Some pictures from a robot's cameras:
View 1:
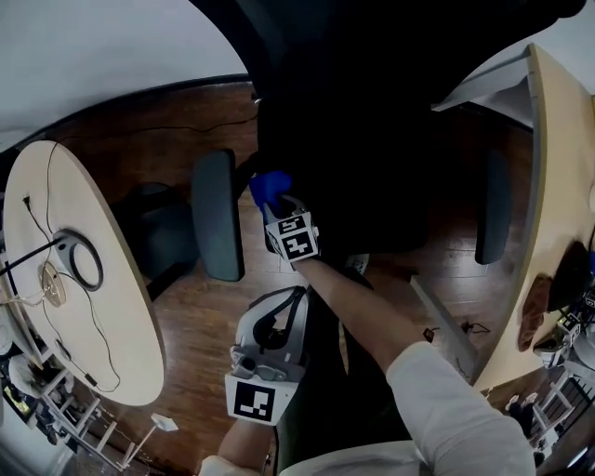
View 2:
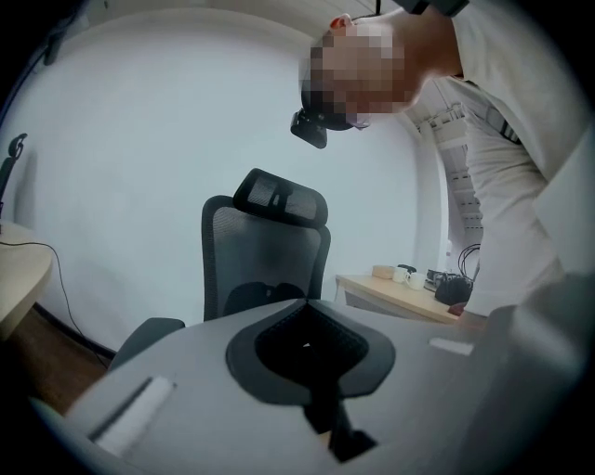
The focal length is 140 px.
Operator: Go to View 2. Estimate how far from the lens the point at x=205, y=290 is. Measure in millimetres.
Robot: 372
